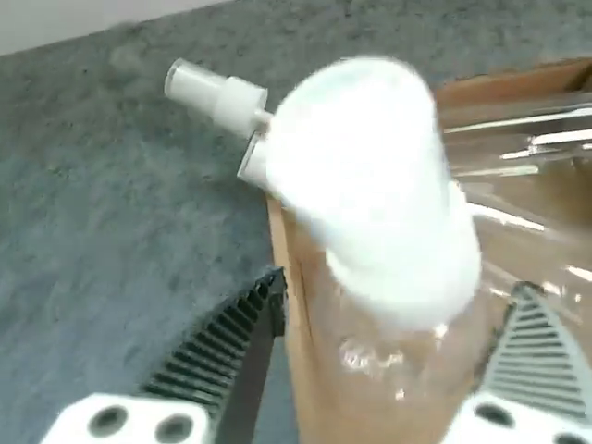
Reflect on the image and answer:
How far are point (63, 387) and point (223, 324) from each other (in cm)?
11.9

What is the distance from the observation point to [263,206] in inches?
8.34

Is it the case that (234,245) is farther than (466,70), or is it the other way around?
(466,70)

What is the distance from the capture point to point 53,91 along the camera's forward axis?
274mm

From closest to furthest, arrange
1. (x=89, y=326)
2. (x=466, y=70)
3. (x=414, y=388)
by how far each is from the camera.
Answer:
(x=414, y=388) → (x=89, y=326) → (x=466, y=70)

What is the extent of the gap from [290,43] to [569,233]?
0.19 metres

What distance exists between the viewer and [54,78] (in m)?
0.28

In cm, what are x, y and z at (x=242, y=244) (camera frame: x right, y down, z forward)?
(-2.5, 1.2, 20.3)

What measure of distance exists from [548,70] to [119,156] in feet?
0.72

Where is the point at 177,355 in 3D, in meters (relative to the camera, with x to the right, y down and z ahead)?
(-0.026, 0.029, 0.091)

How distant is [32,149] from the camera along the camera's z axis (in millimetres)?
251

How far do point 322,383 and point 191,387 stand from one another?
94 millimetres

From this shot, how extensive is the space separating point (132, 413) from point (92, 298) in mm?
141

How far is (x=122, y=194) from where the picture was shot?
0.742 feet

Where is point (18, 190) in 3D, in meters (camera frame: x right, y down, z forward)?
(-0.156, -0.017, 0.237)

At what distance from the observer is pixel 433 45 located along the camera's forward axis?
0.25 meters

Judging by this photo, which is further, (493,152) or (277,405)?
(493,152)

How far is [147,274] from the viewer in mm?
201

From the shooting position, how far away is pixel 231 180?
22.2 centimetres

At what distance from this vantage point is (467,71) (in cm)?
24.0

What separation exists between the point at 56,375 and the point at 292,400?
0.341ft

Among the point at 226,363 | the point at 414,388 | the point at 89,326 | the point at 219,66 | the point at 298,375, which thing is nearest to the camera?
the point at 226,363

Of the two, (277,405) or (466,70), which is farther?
(466,70)
